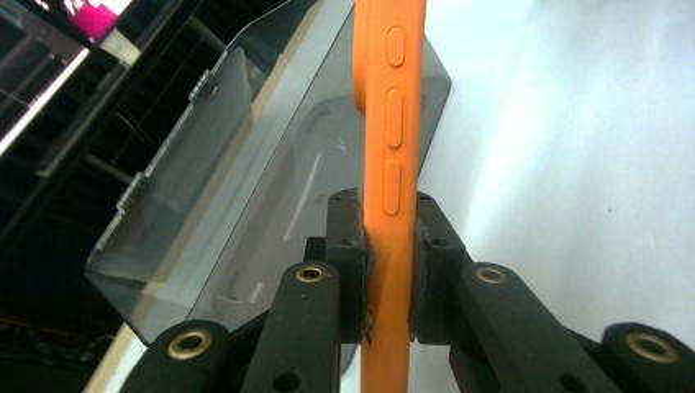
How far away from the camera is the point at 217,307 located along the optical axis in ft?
0.957

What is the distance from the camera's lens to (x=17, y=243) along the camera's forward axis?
939 millimetres

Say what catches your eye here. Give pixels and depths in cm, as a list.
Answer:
- orange phone case [390,123]: 8.1 cm

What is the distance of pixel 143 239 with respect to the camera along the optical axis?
0.280 metres

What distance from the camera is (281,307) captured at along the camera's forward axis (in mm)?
63

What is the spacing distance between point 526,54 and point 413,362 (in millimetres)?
199

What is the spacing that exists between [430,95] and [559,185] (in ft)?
0.396

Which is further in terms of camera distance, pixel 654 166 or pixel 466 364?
pixel 654 166

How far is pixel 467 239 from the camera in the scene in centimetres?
18.7

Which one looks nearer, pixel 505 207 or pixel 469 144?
pixel 505 207

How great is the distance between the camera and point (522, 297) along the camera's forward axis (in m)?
0.065

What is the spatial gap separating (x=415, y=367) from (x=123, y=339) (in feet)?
1.116

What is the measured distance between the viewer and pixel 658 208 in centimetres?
14.3

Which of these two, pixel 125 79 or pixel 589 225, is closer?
pixel 589 225

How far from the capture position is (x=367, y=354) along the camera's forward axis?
3.43 inches

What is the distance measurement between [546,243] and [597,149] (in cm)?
5.3

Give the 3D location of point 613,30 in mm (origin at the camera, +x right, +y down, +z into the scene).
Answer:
(148, -93, 197)

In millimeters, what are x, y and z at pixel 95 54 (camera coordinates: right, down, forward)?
(-1037, -586, 1454)
